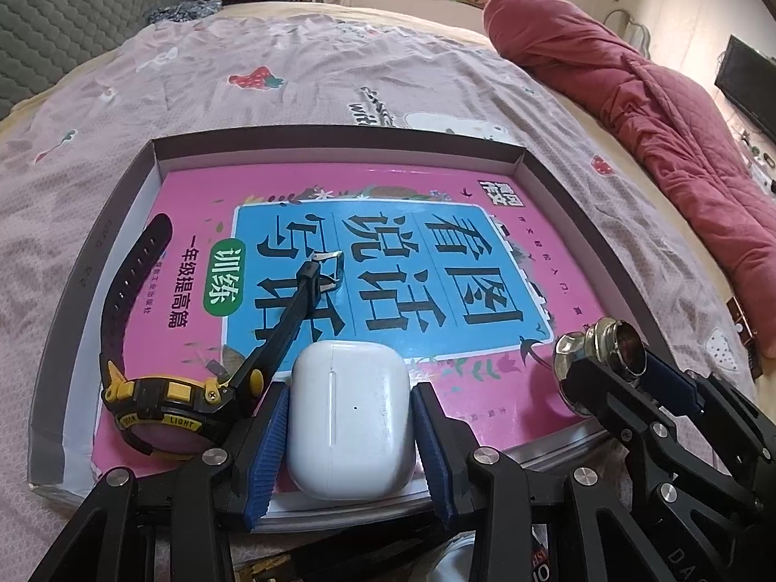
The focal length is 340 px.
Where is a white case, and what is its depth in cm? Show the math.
Pixel: (352, 434)
Endpoints: (288, 420), (411, 420)
Size in the image = 411 - 288 = 123 px
Physical size ≈ 3.9 cm
Depth = focal length · physical size / size in the image = 340 · 3.9 / 123 = 10.8 cm
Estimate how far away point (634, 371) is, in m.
0.10
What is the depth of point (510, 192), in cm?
24.4
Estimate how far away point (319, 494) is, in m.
0.09
